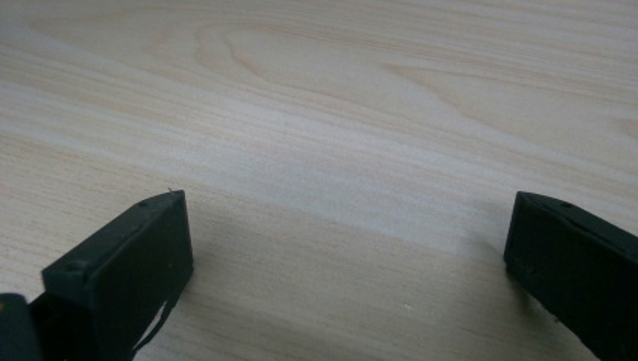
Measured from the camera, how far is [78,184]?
0.358ft

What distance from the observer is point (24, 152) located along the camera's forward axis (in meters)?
0.115

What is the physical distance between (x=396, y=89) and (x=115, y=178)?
106mm

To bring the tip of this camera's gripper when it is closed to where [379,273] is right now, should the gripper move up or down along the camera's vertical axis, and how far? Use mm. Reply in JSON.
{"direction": "down", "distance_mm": 21}

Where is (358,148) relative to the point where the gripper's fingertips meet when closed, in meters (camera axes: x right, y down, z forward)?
(0.005, -0.018, 0.002)

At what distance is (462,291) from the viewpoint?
93 mm

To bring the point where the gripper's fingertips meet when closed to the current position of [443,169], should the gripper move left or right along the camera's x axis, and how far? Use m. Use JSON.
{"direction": "right", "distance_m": 0.033}

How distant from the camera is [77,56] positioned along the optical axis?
13.6cm

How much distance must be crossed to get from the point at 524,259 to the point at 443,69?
3.25 inches

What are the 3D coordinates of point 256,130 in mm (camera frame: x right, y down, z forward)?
(-22, -18, 119)

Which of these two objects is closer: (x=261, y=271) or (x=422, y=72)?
(x=261, y=271)

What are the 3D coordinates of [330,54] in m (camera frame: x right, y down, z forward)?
(0.005, -0.052, 0.135)

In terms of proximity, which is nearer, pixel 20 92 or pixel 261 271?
pixel 261 271

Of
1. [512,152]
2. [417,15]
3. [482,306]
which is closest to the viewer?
[482,306]

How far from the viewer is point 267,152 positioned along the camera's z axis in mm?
114

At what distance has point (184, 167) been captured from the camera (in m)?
0.112

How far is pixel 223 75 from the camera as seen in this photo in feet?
0.428

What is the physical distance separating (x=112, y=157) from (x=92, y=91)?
0.034 meters

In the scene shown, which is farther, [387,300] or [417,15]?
[417,15]

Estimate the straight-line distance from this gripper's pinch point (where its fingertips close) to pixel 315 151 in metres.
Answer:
0.020

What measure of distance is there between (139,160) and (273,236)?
0.056 meters

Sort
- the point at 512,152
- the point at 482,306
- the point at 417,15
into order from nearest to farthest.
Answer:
the point at 482,306 → the point at 512,152 → the point at 417,15

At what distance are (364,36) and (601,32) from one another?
0.334 ft

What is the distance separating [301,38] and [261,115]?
0.143 ft

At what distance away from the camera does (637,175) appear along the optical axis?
0.358 ft

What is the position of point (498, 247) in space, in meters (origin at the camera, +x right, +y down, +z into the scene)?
(0.055, 0.020, 0.098)

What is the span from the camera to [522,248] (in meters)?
0.078
